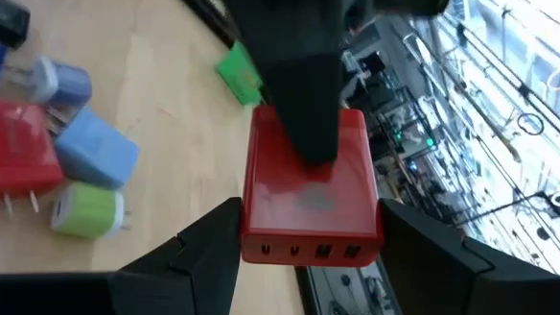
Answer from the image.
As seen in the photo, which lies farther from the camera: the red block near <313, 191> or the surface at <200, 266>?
The red block near <313, 191>
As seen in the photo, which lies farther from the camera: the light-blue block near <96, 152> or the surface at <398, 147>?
The surface at <398, 147>
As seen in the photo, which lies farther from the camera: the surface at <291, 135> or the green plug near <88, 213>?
The green plug near <88, 213>
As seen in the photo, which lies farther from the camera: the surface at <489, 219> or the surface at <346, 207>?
The surface at <489, 219>
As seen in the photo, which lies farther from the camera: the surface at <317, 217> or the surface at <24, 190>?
The surface at <24, 190>
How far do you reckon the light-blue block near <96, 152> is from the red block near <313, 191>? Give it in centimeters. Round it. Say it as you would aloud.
Nineteen centimetres
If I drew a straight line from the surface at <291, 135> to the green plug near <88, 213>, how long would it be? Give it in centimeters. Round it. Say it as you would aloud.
Seventeen centimetres
